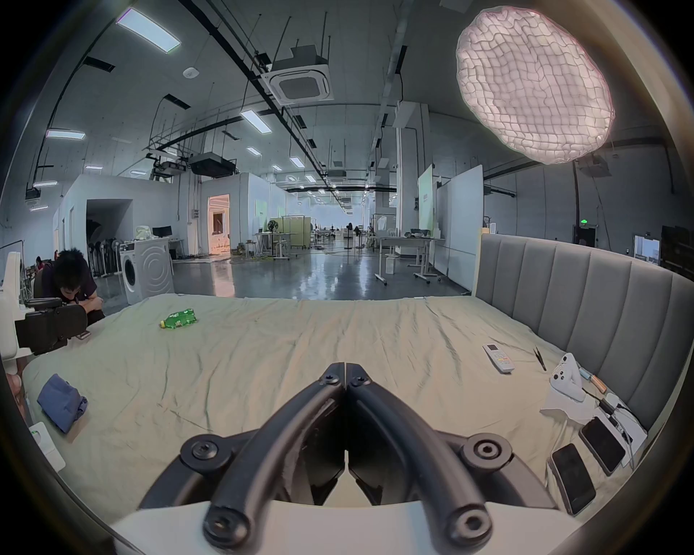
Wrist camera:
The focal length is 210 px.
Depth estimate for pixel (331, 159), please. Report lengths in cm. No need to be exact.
Maybe 730cm.
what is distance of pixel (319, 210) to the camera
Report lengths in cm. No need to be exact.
Its depth is about 712cm.
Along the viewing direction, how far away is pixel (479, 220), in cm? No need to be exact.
224cm or so.
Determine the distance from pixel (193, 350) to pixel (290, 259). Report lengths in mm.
It's about 5056mm.
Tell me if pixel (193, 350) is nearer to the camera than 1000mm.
yes
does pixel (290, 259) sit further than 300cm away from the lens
yes
